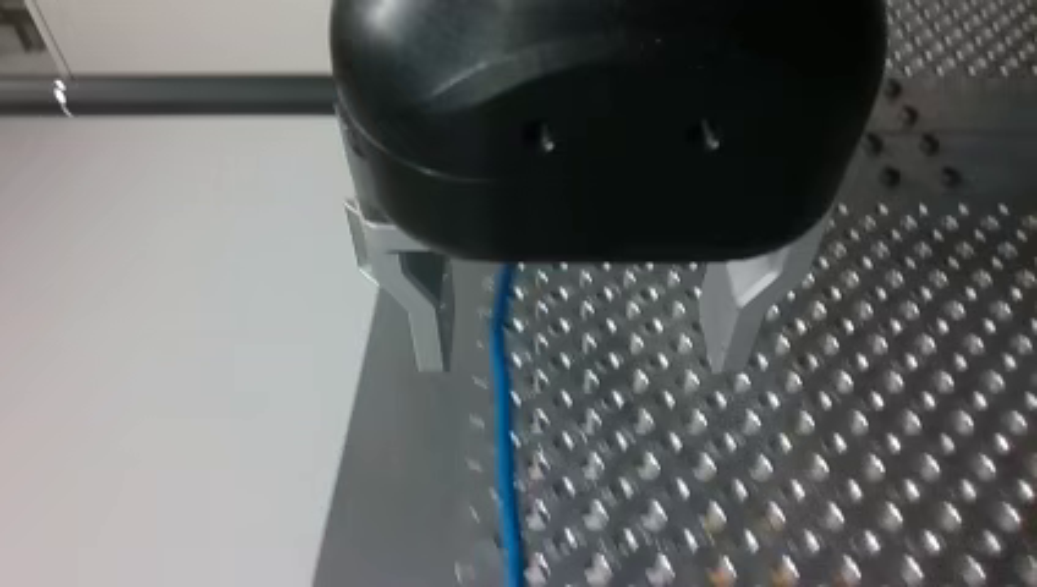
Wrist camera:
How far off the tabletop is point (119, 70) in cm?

Roughly 1.6 centimeters.

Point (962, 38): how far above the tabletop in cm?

Roughly 1.6 centimeters.

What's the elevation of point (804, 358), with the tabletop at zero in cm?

Roughly 0.0 centimeters.

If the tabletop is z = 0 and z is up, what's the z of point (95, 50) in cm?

Roughly 2.8 centimeters.

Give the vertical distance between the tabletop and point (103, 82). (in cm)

Roughly 1.6 centimeters.

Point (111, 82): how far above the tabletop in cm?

Roughly 1.6 centimeters.

